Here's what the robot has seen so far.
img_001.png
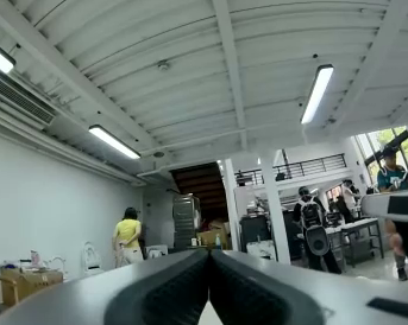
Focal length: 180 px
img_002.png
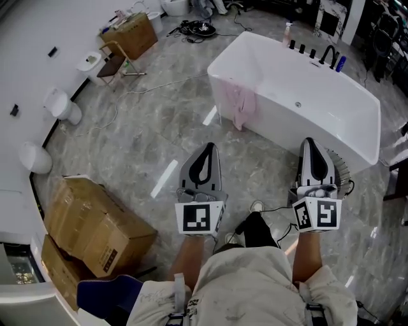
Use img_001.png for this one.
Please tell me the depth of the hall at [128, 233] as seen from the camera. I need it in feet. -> 9.2 ft
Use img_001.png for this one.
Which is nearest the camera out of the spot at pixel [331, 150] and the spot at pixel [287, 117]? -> the spot at pixel [287, 117]
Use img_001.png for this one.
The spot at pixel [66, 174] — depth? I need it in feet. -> 9.9 ft
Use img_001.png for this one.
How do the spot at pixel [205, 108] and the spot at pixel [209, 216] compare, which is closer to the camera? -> the spot at pixel [205, 108]
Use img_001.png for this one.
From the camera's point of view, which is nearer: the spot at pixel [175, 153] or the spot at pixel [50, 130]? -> the spot at pixel [50, 130]
